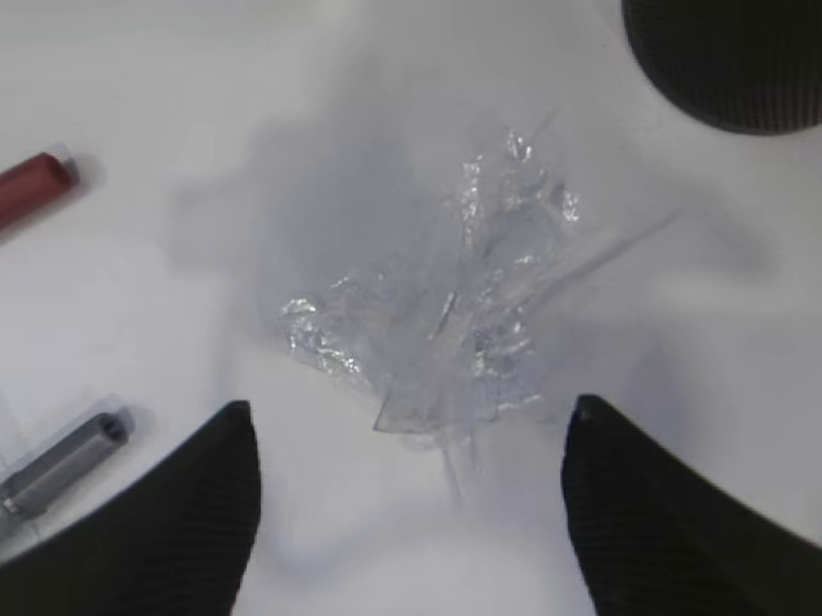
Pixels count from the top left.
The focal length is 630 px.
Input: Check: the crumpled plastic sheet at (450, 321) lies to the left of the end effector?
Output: nope
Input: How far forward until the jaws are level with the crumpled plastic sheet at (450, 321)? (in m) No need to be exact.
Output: 0.06
